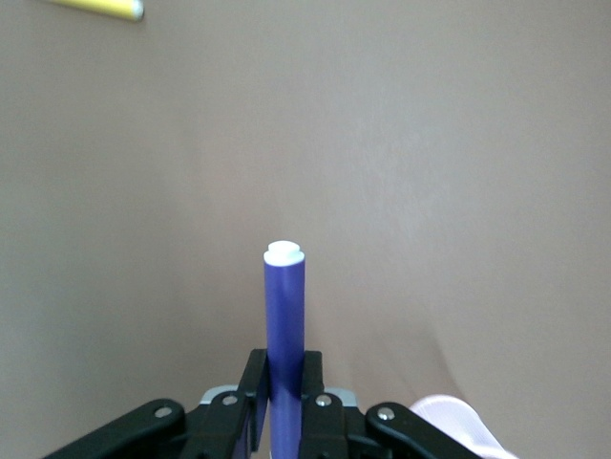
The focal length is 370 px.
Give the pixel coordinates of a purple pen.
<284, 324>
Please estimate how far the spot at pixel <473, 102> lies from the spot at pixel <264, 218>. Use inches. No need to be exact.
My estimate is 9 in.
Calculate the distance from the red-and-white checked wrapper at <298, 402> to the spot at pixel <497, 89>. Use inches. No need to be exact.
I can't find the red-and-white checked wrapper in this picture.
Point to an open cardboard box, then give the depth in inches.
I can't tell, because I don't see any open cardboard box.
